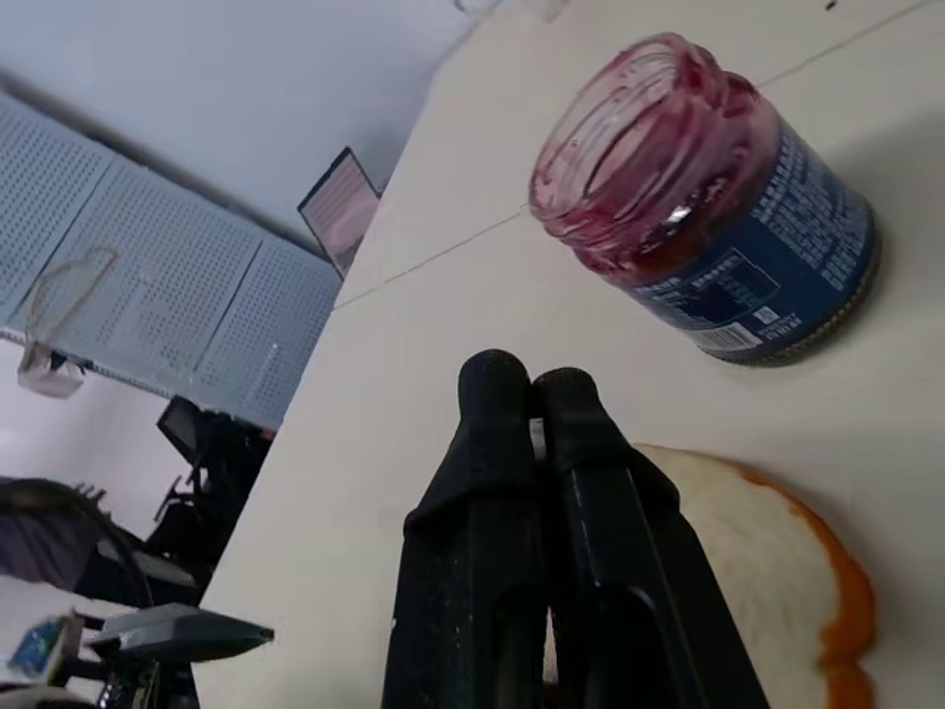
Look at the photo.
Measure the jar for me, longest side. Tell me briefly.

Lengthwise, the jar comes in at around 3.5 inches.

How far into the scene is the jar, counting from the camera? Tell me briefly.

The jar has a depth from the camera of 4.8 inches.

